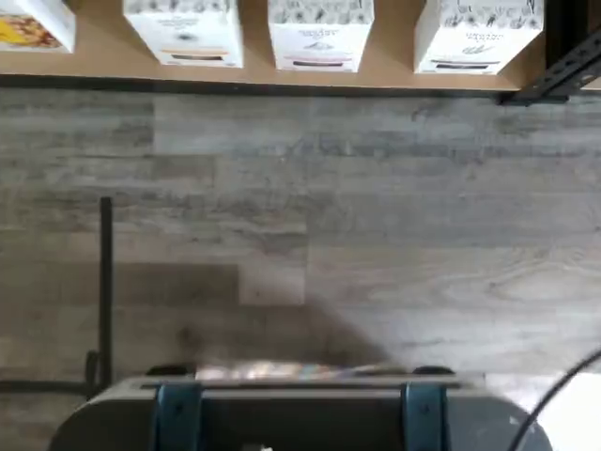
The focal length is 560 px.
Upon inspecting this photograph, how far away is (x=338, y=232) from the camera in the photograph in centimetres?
90.1

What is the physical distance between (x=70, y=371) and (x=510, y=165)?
76.7 cm

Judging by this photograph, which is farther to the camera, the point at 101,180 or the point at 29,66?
the point at 101,180

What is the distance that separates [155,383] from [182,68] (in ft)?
1.516

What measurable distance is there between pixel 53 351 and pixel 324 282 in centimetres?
43.9

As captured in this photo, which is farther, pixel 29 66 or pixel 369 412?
pixel 29 66

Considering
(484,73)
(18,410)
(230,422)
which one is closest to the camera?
(230,422)

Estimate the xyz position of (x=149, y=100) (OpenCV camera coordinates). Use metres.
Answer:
(-0.253, -0.216, 0.907)

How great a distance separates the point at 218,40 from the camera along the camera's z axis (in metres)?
0.734

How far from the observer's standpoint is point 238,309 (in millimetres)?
898

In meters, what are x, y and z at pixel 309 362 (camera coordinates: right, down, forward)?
(0.001, 0.200, 0.895)

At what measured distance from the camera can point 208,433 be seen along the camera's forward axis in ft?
1.815

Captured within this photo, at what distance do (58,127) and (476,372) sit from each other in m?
0.766

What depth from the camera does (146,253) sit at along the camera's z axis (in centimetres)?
90.0

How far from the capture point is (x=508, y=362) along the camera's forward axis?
89.8cm

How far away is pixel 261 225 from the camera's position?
2.957 ft

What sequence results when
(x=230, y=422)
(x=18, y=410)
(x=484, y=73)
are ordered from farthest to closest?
(x=18, y=410) → (x=484, y=73) → (x=230, y=422)

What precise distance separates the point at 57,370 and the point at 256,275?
0.345m

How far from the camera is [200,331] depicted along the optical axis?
0.897 m

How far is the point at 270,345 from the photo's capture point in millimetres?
896

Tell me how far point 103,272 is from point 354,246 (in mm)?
399

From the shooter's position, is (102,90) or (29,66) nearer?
(29,66)

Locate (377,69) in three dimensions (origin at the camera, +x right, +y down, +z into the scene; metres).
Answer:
(0.103, -0.245, 0.839)
